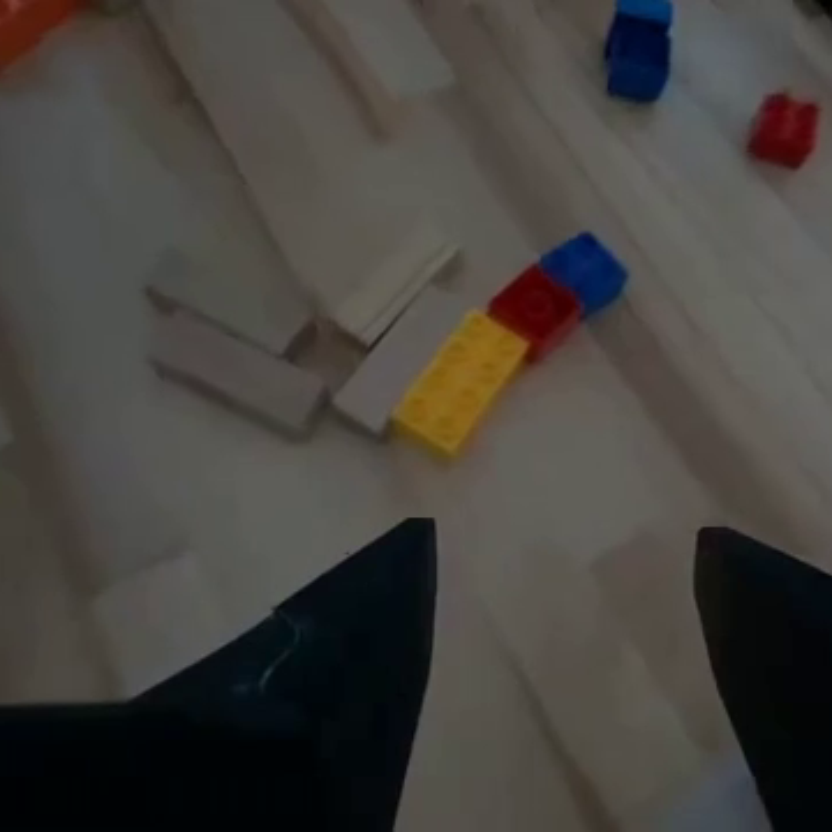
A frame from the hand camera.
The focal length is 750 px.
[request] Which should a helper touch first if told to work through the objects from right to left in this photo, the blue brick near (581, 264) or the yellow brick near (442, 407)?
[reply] The blue brick
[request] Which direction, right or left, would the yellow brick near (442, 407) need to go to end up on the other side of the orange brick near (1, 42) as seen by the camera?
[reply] Left
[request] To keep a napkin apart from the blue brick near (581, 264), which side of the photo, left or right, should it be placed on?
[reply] Left
